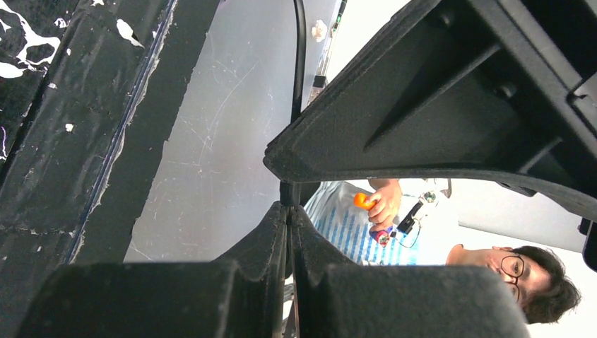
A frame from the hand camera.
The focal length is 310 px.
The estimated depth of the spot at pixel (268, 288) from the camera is 62 millimeters.
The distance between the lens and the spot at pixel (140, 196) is 291 millimeters.
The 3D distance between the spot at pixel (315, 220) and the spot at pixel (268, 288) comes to 995 millimeters.
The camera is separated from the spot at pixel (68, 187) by 225 millimeters.
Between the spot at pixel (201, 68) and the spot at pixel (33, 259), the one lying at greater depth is the spot at pixel (201, 68).
